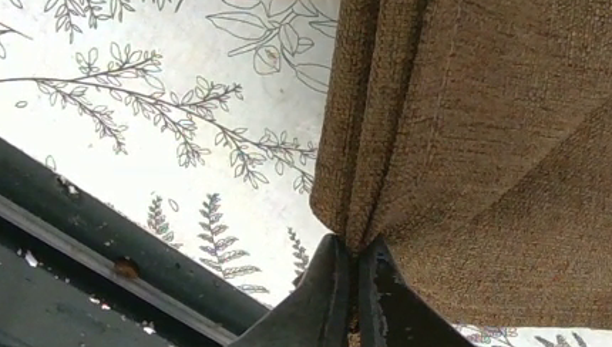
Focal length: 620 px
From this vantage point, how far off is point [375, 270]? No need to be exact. 11 cm
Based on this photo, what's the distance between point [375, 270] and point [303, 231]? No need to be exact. 10 cm
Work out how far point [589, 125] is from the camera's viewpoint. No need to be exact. 18 cm
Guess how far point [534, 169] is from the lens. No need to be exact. 19 cm
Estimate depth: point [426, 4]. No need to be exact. 16 cm
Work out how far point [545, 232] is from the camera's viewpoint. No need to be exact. 20 cm
